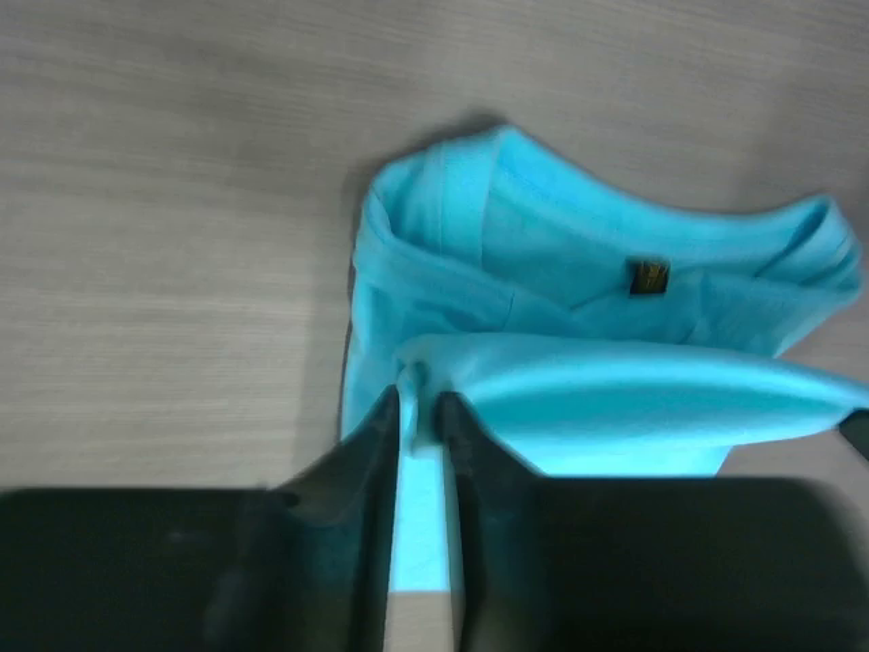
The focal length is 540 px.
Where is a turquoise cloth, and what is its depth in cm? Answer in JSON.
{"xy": [493, 257], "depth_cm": 19.9}
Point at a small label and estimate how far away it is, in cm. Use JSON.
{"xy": [649, 275], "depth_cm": 21.8}
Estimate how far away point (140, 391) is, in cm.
20.7
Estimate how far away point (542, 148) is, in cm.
18.7
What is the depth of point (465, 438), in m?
0.101
